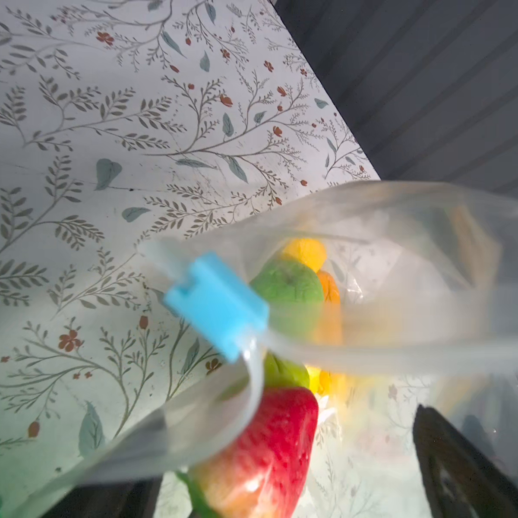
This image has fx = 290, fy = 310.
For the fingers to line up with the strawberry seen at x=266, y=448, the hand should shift 10 mm left.
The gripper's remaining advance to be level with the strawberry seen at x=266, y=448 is 16 mm.
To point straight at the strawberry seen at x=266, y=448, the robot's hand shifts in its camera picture down.
